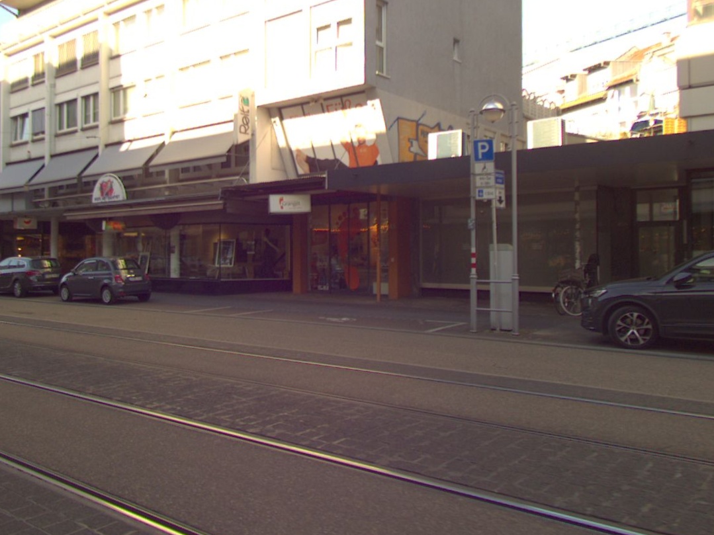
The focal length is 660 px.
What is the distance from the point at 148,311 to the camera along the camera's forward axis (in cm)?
1856

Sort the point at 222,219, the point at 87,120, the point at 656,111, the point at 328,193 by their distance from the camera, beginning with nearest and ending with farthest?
the point at 328,193
the point at 222,219
the point at 87,120
the point at 656,111

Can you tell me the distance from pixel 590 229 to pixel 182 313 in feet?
36.9

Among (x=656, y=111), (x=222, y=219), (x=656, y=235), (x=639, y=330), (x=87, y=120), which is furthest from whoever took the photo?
(x=656, y=111)

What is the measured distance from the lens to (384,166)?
68.0 feet

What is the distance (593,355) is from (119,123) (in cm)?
2225

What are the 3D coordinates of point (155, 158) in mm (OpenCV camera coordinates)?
(-8090, -4262, 25596)

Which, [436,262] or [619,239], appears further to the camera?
[436,262]

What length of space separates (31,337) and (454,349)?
23.5 ft

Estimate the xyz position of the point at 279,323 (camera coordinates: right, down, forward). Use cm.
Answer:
(-183, 128, 1543)

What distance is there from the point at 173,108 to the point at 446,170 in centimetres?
1312

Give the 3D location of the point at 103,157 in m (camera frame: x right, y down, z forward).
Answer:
(-10.65, -4.49, 26.59)

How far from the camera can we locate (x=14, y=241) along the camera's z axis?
32.4 m

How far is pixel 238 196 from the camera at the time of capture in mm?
20488

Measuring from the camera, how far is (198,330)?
13.3 m

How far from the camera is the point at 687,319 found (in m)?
11.0

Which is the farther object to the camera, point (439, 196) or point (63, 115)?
point (63, 115)

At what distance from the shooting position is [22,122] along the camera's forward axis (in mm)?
32119

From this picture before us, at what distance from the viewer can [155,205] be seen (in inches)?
896

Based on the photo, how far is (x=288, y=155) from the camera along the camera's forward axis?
74.3 feet

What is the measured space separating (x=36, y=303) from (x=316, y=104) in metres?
11.9

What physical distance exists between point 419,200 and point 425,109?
10.5ft

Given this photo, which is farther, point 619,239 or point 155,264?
point 155,264
